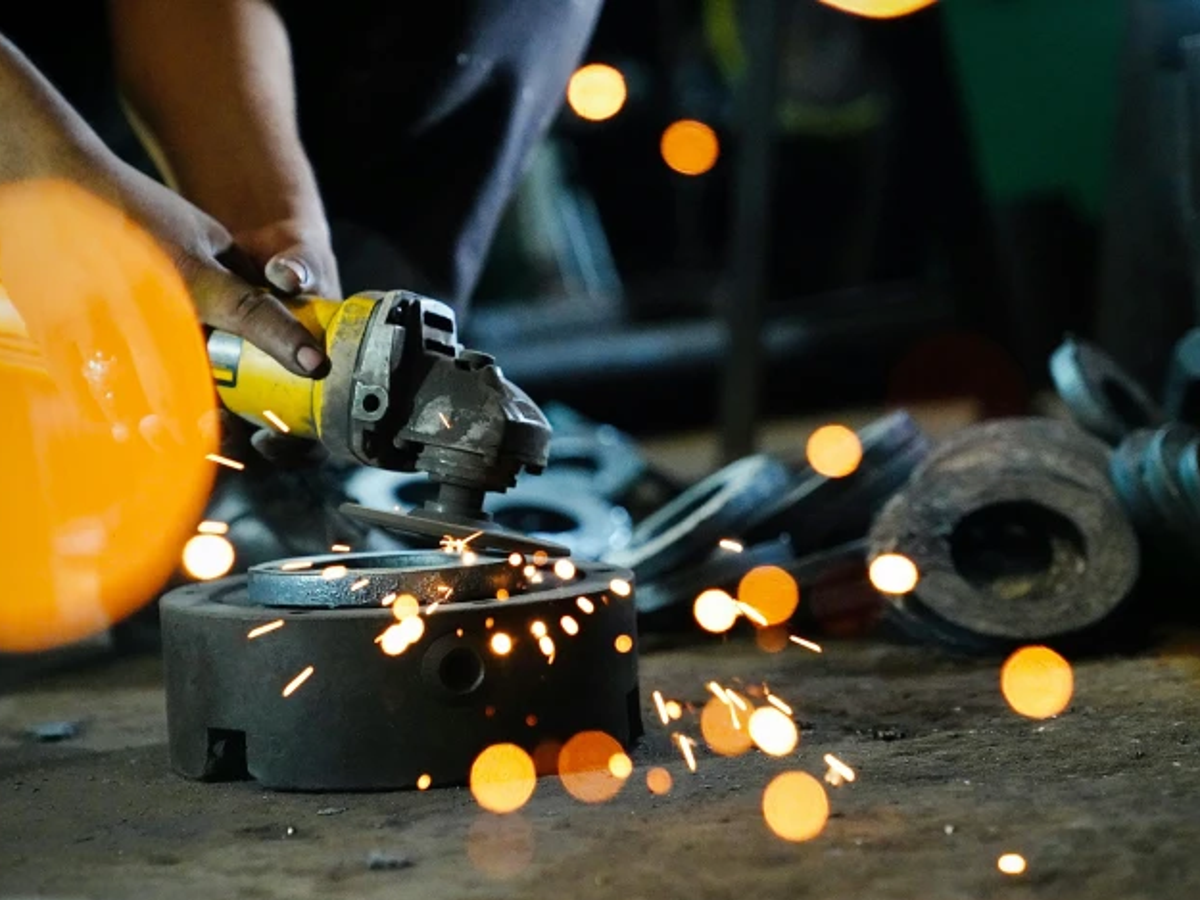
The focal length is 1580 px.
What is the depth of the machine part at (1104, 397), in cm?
349.8
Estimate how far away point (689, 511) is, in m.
3.324
